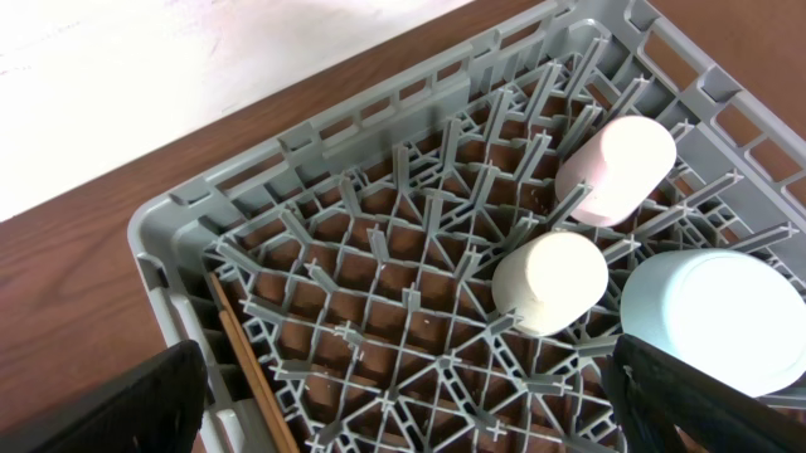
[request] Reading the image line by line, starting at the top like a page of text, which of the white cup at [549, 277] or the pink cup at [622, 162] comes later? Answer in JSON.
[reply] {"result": "the white cup"}
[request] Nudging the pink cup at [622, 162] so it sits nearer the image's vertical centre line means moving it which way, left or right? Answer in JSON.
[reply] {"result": "left"}
